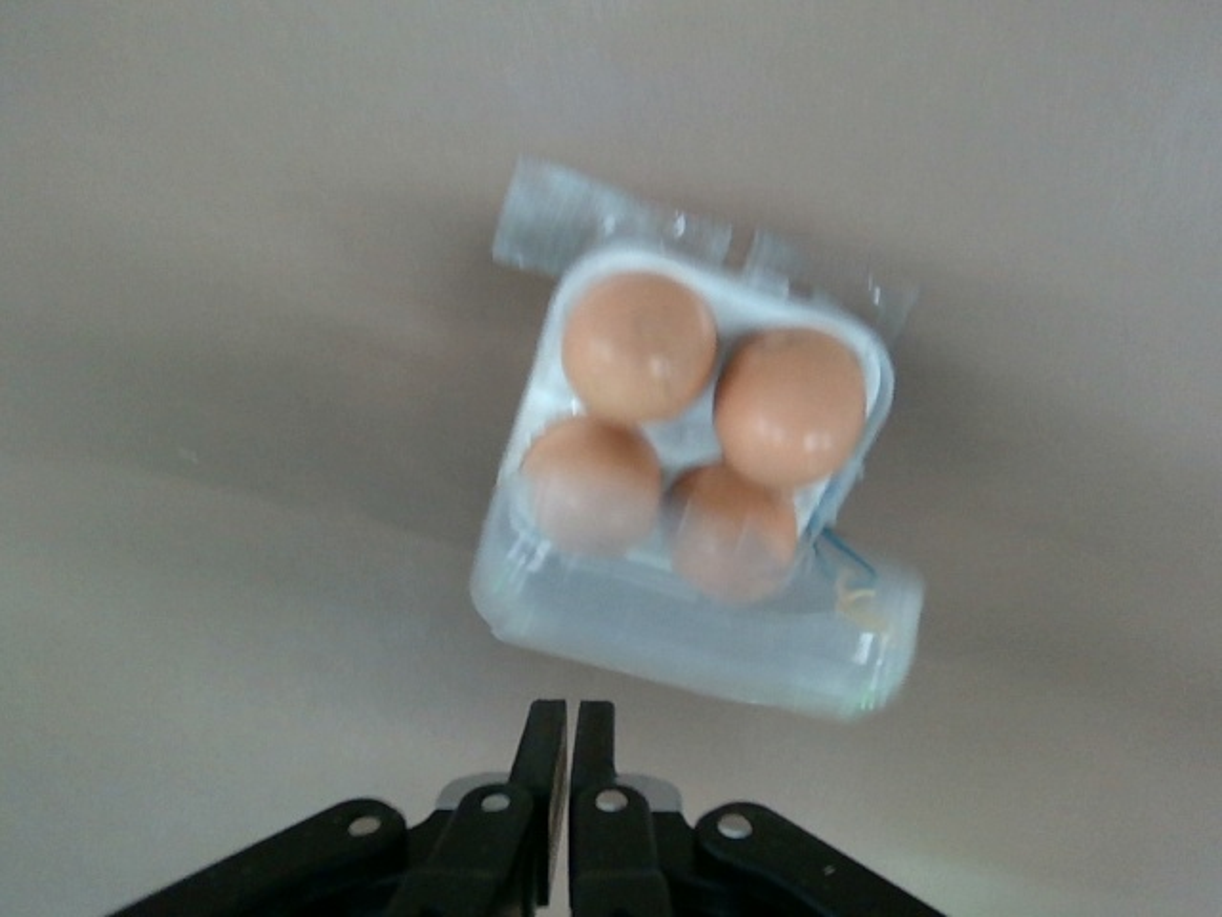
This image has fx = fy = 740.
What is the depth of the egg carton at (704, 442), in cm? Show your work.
True size ≈ 16.4 cm
Edge pixels: (661, 681), (743, 234)
Apparent size = sqrt((743 - 661)^2 + (681 - 234)^2) = 454 px
Depth = focal length * true size / apparent size = 740 * 16.4 / 454 = 26.7 cm
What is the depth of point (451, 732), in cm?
33.4
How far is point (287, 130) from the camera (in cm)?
21.2
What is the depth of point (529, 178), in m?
0.218
